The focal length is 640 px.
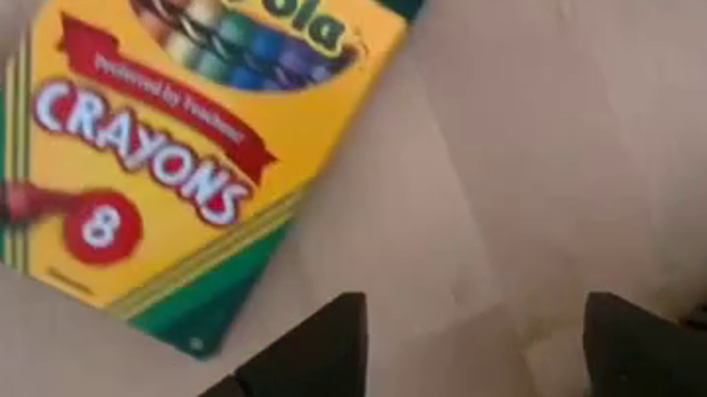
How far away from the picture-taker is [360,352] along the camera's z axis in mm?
101

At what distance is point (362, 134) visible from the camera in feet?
0.554

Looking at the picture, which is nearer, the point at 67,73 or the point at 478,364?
the point at 67,73

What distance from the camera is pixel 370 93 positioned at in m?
0.168

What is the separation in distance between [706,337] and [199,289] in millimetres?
129

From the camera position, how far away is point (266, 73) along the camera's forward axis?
0.154 meters

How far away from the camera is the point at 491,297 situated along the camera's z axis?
0.175m

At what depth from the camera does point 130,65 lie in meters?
0.153

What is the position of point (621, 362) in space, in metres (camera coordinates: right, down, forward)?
(0.039, 0.024, 0.089)

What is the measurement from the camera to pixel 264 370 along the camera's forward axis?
0.076 m

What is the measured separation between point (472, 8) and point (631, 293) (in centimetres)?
9.2

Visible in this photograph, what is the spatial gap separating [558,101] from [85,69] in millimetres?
118

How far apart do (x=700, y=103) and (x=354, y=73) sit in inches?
3.96

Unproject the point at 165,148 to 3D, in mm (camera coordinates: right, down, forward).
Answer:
(-43, -12, 154)

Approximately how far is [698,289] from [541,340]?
0.050 m

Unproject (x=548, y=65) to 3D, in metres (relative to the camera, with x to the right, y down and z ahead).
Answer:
(0.053, -0.036, 0.170)

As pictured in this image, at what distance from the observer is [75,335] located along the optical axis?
16.8cm

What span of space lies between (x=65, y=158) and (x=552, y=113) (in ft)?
0.401

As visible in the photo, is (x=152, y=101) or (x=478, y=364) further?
(x=478, y=364)

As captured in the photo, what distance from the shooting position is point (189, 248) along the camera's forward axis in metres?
0.157

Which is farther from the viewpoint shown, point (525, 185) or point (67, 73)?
point (525, 185)
